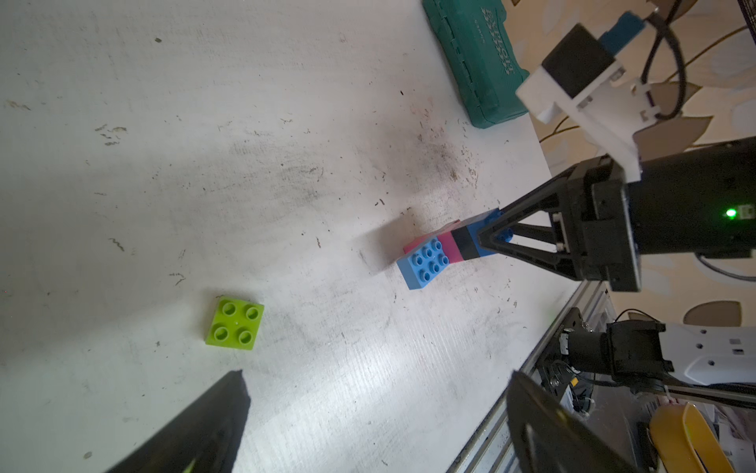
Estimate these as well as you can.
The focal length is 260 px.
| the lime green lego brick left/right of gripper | left |
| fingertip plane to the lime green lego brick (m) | 0.086 |
